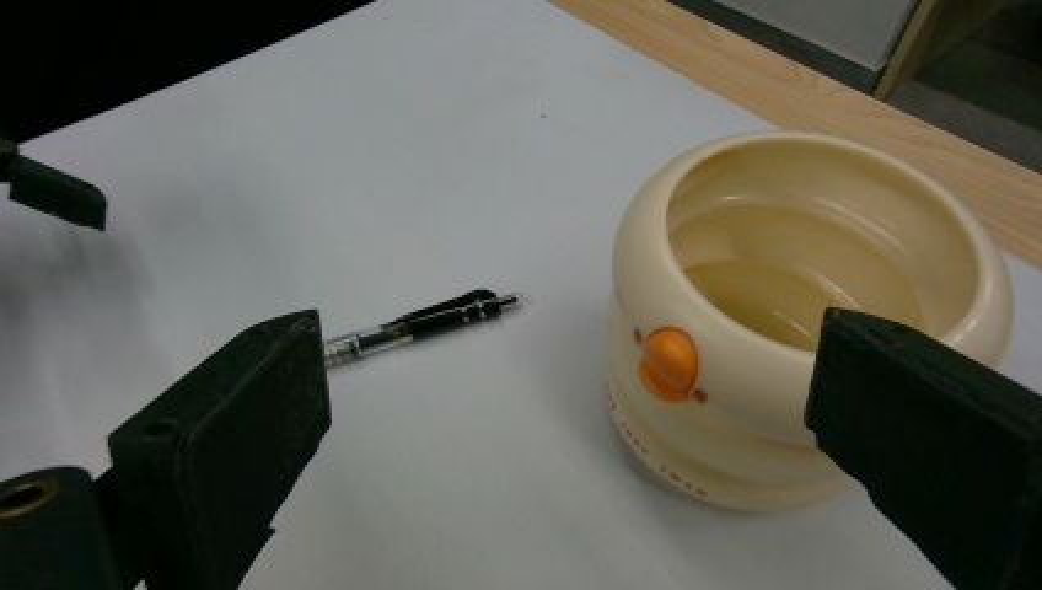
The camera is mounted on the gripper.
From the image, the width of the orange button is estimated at 0.6 inches.
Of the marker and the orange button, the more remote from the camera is the marker.
